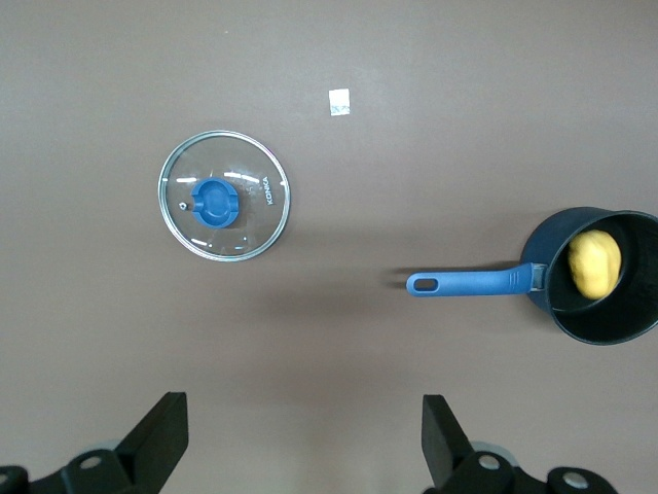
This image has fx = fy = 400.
Question: If you cropped inward from the left edge of this photo, which would be cut off first, the blue knob or the lumpy yellow potato?
A) the lumpy yellow potato
B) the blue knob
Answer: B)

Question: If I tell someone standing where the camera is to look right of the blue knob to find the lumpy yellow potato, is that correct advice?
A) no
B) yes
Answer: B)

